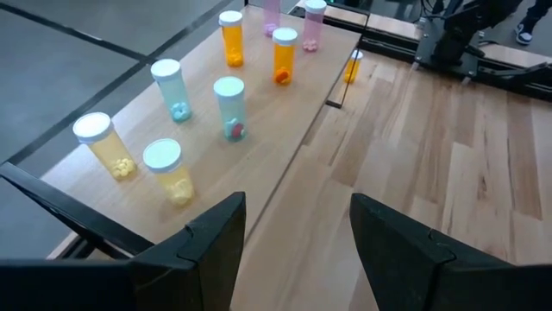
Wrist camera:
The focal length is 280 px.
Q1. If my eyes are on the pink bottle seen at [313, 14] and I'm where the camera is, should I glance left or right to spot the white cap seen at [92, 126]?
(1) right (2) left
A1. (2)

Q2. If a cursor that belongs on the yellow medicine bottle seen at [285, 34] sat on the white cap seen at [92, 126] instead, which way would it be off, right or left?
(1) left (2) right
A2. (1)

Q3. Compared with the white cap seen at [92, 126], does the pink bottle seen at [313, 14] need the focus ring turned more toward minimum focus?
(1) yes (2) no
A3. (2)

